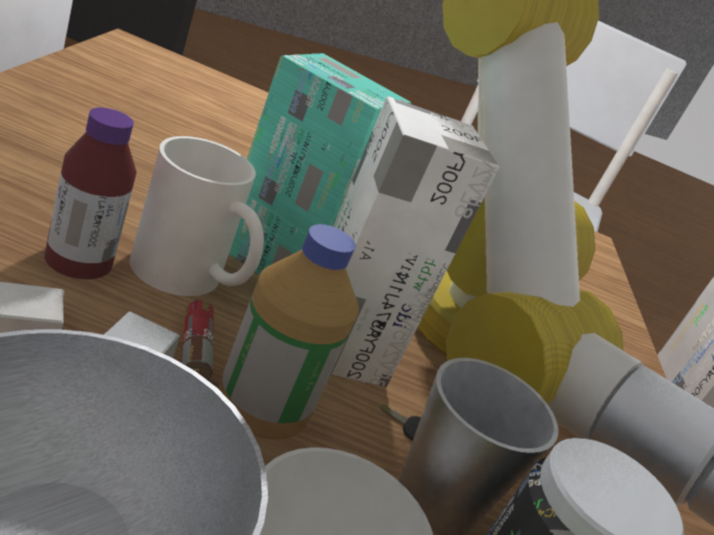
[INFO] range to the cup at column 467, row 458 (cm): 43.4
[INFO] the bottle at column 292, row 335 distance to camera (cm): 44.7
[INFO] the battery at column 198, row 338 z distance from camera (cm): 51.4
[INFO] the spot at pixel column 560, row 338/the spot at pixel column 109, row 68 closer to camera: spot at pixel column 560, row 338
